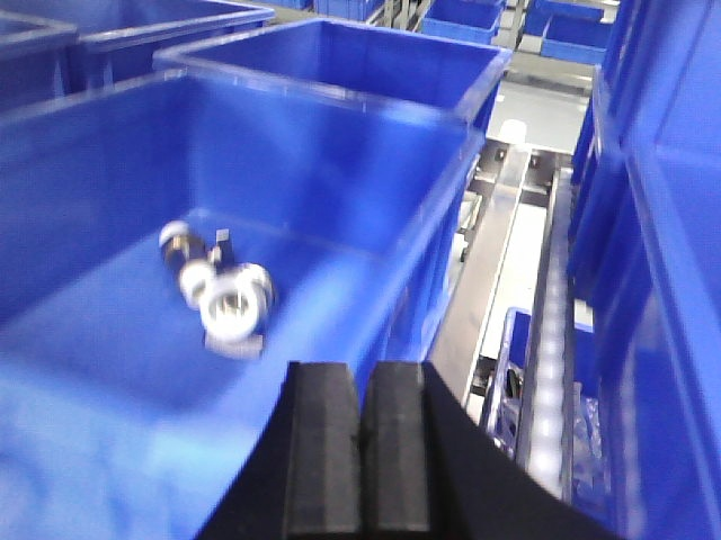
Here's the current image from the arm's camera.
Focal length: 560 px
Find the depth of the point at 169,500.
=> 0.214 meters.
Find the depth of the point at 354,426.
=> 0.099 meters.
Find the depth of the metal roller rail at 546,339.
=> 0.568 meters.
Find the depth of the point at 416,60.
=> 0.971 meters.
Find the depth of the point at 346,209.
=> 0.594 meters.
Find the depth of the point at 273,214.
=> 0.620 meters.
